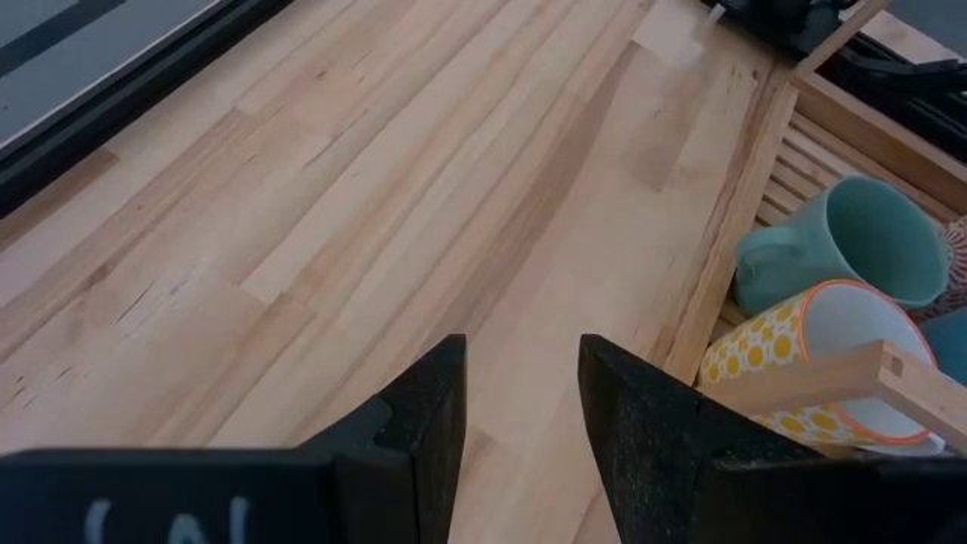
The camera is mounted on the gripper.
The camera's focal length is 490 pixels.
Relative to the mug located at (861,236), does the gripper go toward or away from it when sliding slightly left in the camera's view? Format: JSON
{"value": "away from"}

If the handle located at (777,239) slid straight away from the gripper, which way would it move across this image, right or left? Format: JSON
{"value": "right"}

